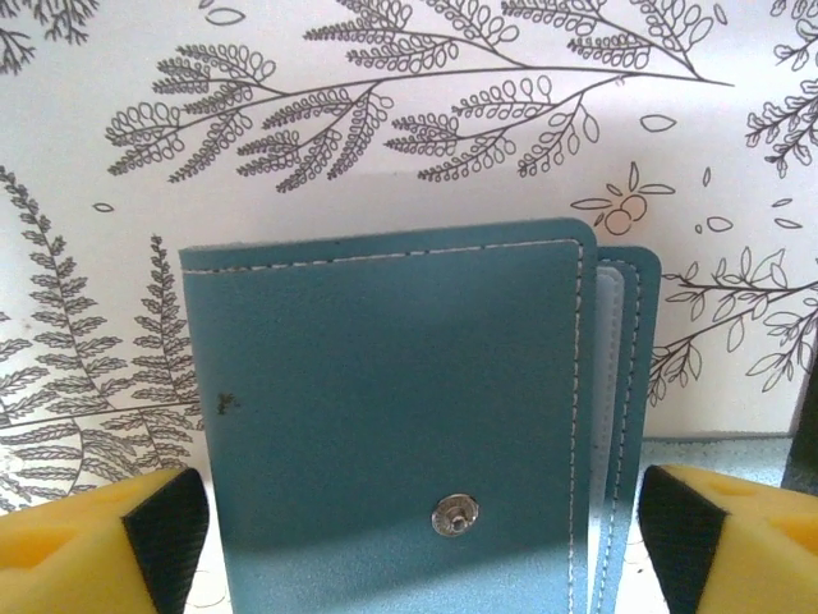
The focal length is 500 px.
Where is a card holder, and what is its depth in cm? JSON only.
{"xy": [382, 385], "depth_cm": 8.1}
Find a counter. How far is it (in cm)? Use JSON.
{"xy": [382, 77], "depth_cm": 8.6}
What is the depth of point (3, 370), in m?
0.10
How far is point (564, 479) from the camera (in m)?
0.09
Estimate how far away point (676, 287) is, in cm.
9.9
